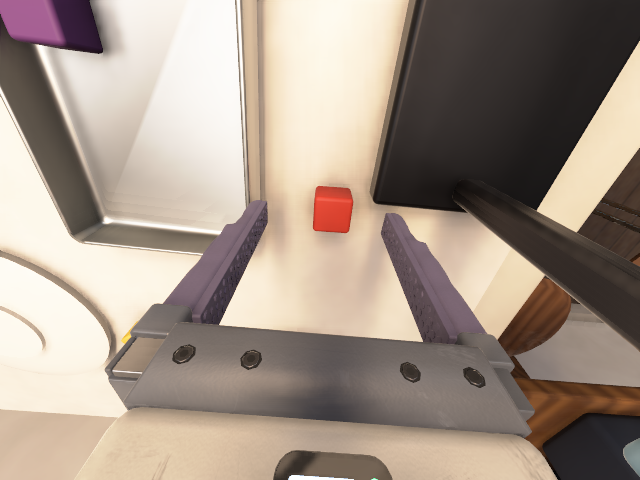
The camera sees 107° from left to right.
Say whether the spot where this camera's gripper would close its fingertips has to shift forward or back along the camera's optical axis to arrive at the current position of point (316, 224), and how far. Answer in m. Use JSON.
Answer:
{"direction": "forward", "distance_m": 0.022}

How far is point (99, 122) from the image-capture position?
179 millimetres

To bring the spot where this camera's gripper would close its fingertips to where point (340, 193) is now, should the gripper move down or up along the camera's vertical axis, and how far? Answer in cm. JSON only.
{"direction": "up", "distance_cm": 2.1}

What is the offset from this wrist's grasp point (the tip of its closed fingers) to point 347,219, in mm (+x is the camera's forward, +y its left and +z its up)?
(19, -18, 0)

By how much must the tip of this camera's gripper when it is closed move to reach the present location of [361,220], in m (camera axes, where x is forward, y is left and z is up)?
(0.053, -0.034, 0.002)

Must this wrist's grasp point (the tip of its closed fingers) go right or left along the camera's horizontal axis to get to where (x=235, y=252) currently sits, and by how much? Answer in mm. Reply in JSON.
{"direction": "left", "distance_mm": 42}

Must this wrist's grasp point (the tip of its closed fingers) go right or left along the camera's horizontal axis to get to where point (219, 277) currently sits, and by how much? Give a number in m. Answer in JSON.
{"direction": "left", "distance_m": 0.043}

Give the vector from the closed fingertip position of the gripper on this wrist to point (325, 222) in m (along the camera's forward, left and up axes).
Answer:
(0.021, 0.000, -0.002)

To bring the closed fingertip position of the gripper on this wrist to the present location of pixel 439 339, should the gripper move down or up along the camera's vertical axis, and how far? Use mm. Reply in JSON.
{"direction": "down", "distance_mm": 50}

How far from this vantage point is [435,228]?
8.76 inches

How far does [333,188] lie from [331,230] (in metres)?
0.036

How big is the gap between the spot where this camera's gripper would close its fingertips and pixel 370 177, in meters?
0.062

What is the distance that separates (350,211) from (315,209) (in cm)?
2.7

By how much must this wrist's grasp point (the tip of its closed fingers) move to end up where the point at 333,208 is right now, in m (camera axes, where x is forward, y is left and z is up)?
(0.015, -0.006, 0.008)

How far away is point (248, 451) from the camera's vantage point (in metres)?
0.040

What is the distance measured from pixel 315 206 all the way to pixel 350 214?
0.028m

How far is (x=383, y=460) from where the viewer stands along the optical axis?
1.60 inches

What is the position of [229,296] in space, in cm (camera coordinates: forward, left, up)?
(10.2, 3.9, -2.4)

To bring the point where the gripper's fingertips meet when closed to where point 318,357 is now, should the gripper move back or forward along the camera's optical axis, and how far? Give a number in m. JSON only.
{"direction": "back", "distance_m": 0.111}

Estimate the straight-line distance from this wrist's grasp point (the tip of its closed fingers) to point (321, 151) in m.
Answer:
0.059
